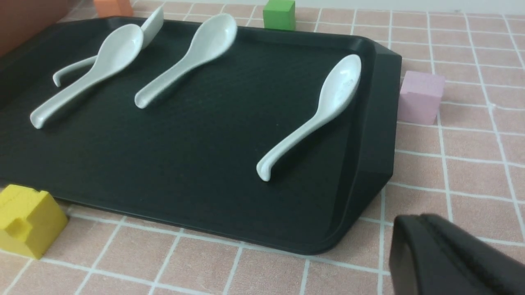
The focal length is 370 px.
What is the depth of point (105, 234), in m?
0.29
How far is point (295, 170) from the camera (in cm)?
32.5
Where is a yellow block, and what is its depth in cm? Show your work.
Position in the image: (24, 219)
Endpoints: (23, 255), (37, 191)
Size in the image = sqrt((37 - 23)^2 + (255 - 191)^2) = 66 px
True size ≈ 5.0 cm
Distance = focal length * true size / size in the image = 370 * 5.0 / 66 = 28.0 cm
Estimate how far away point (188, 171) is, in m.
0.33
